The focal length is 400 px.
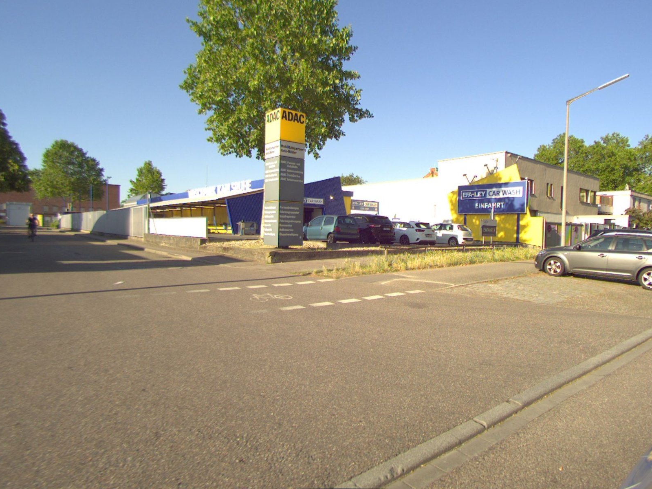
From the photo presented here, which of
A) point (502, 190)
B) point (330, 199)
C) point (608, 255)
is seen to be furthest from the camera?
point (330, 199)

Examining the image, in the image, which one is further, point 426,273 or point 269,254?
point 269,254

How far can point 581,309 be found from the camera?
7826 mm

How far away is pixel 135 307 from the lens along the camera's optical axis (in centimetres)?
696

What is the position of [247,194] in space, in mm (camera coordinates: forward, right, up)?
(32224, -6150, 3823)

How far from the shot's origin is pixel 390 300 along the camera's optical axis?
826cm

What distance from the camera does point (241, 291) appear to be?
345 inches

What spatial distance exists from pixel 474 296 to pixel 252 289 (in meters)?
4.94

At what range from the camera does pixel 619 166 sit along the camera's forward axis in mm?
68366

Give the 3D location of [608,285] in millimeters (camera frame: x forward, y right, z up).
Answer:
(11190, 8046, -1117)

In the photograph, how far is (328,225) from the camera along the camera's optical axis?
1895 cm

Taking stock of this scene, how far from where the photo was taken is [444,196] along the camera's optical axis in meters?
38.1

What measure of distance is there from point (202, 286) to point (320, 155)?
1254 cm

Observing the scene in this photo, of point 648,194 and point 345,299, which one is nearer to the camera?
point 345,299

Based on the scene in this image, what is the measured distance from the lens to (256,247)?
634 inches

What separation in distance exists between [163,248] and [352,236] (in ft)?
32.3

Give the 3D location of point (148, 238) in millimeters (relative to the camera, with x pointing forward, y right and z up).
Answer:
(26876, -11486, 381)

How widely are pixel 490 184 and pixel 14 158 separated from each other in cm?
5464

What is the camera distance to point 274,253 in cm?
1435

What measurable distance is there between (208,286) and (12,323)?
3.96 metres

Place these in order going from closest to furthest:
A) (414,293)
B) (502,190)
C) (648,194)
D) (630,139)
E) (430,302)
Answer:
(430,302)
(414,293)
(502,190)
(648,194)
(630,139)

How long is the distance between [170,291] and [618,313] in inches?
351
